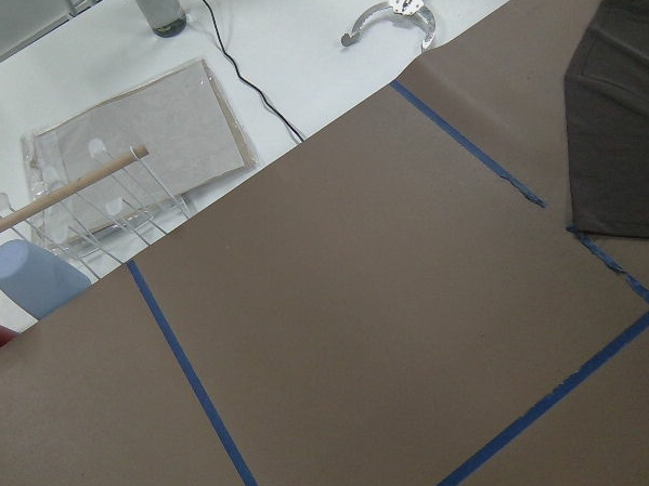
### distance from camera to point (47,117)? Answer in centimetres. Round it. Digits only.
91

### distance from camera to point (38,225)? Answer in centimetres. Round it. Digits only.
76

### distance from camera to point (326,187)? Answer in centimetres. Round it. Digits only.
60

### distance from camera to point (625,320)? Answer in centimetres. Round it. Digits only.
47

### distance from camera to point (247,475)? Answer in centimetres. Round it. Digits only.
47

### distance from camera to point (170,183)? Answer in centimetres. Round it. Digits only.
77

